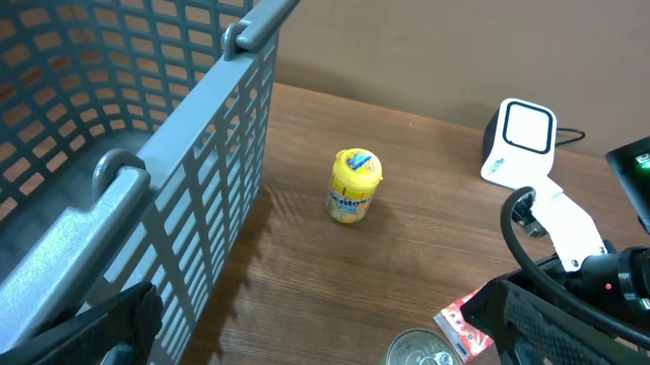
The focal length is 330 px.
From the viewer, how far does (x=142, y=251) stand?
0.147 m

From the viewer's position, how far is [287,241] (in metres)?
0.409

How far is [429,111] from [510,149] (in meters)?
0.180

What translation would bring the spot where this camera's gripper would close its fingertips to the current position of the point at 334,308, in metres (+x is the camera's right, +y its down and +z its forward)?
(0.011, 0.105, 0.268)

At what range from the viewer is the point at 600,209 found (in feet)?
1.687

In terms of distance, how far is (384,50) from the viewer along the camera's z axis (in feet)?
1.816

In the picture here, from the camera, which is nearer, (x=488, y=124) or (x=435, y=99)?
(x=488, y=124)

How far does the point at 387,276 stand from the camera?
396 millimetres

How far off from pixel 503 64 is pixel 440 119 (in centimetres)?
13.9

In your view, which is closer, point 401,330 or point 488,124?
point 401,330

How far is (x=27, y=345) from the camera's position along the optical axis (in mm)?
62

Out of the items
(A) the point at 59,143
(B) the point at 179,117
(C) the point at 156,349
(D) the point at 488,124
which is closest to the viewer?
(B) the point at 179,117

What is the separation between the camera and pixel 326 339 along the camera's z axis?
34.2 cm

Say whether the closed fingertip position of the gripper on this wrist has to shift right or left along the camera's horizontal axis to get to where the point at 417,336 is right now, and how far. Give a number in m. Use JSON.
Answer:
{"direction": "right", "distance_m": 0.093}

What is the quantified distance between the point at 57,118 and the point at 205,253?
277mm

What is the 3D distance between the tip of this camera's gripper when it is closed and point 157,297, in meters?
0.048

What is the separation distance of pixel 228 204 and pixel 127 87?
0.241 m

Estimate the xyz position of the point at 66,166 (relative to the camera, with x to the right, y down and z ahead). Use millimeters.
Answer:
(-309, -20, 389)

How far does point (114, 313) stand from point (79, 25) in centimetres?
39.3

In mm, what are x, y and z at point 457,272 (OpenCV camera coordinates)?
(166, 112, 411)

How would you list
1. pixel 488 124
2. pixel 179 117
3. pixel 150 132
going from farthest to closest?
pixel 488 124 → pixel 150 132 → pixel 179 117

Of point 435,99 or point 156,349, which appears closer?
point 156,349

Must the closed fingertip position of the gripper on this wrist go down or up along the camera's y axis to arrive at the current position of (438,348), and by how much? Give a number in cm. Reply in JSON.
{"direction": "down", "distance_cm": 12.7}

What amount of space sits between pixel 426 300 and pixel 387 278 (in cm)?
5.0

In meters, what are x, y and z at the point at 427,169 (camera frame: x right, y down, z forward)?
(0.161, -0.021, 0.522)

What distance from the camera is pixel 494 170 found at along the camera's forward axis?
0.506 m

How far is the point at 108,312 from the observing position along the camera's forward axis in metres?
0.074
